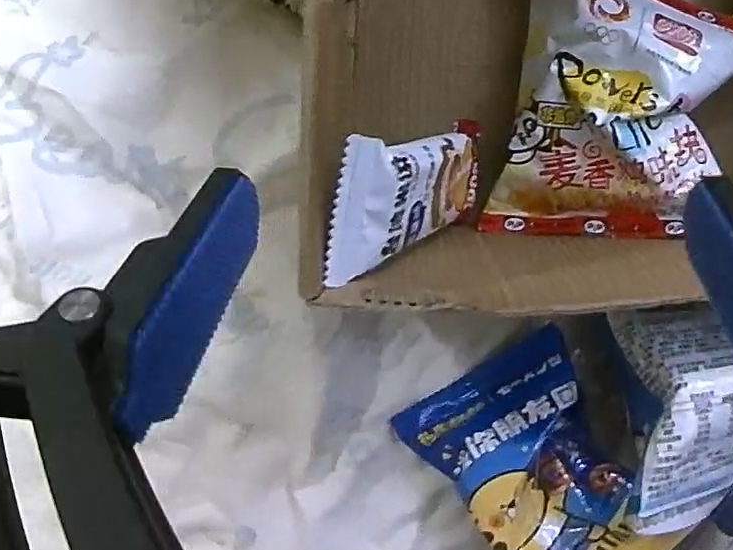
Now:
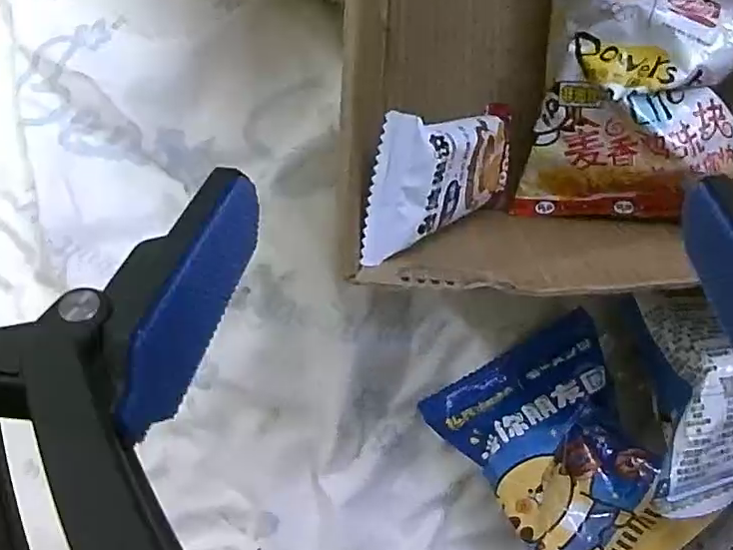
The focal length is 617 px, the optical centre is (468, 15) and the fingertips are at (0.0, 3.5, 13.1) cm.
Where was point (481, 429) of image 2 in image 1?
[453, 445]
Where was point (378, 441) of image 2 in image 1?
[351, 456]
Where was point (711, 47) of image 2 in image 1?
[691, 74]
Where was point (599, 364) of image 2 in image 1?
[571, 380]
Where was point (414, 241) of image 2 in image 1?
[379, 261]
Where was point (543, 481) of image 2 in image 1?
[516, 496]
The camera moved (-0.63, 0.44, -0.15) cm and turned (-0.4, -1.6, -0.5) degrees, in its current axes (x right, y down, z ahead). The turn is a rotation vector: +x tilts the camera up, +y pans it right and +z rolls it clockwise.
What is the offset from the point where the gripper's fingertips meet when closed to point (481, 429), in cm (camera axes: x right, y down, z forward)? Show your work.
In image 1: (453, 445)
Lens distortion: too large to triangulate
Estimated depth ≈ 18.7 cm
Right of the camera ≈ 0.5 cm
Down from the camera ≈ 15.1 cm
Offset = (right, down, depth) − fingertips = (0.5, 15.1, 18.7) − (0.0, 3.5, 13.1) = (0.5, 11.6, 5.6) cm
Would closing now pinch that exact spot? no
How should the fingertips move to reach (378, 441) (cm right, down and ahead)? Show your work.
In image 1: (351, 456)
Lens distortion: too large to triangulate
Estimated depth ≈ 19.6 cm
Right of the camera ≈ -3.5 cm
Down from the camera ≈ 16.6 cm
Offset = (right, down, depth) − fingertips = (-3.5, 16.6, 19.6) − (0.0, 3.5, 13.1) = (-3.5, 13.1, 6.5) cm
Would closing now pinch that exact spot? no
